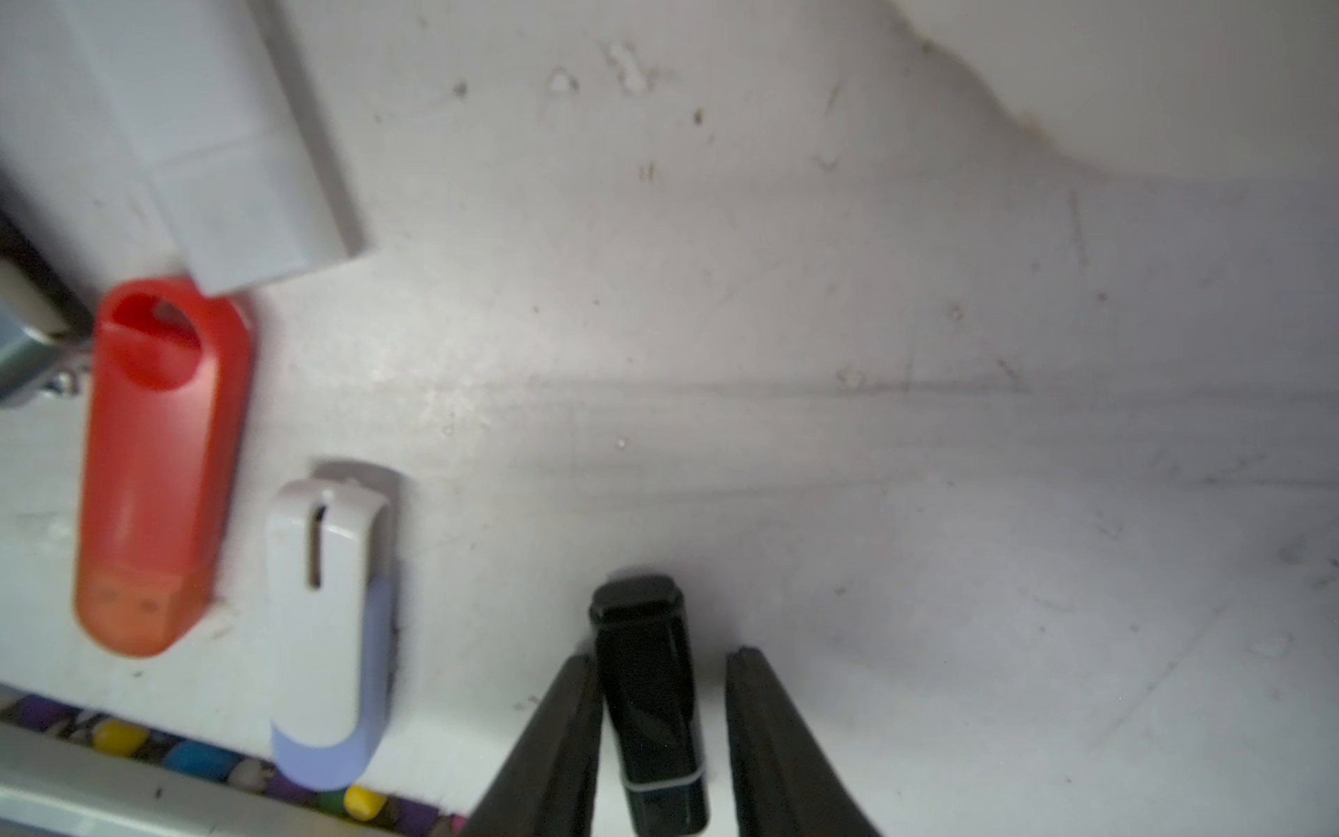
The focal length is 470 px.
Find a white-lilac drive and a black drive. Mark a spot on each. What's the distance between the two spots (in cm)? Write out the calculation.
White-lilac drive: at (326, 630), depth ≈ 8.2 cm
Black drive: at (649, 696), depth ≈ 8.6 cm
Gap across the image ≈ 5.8 cm
Depth gap = 8.6 - 8.2 = 0.4 cm
Total distance = √(gap across the image² + depth gap²) = √(5.8² + 0.4²) = 5.8 cm
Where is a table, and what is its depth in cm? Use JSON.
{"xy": [869, 363], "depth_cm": 8.1}
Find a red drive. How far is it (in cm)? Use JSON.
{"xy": [159, 471], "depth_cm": 7.4}
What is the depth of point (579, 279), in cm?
7.5
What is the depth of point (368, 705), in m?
0.089
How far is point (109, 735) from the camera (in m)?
0.114
